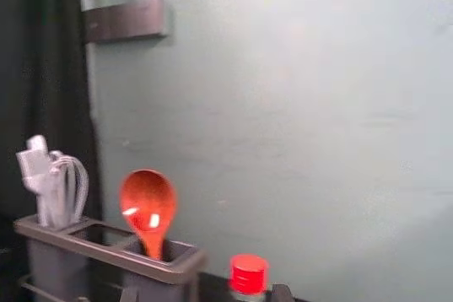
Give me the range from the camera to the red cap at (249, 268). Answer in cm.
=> 27 cm
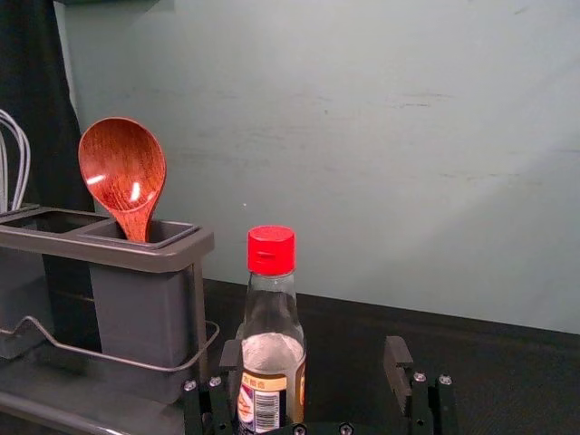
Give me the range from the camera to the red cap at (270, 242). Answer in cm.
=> 20 cm
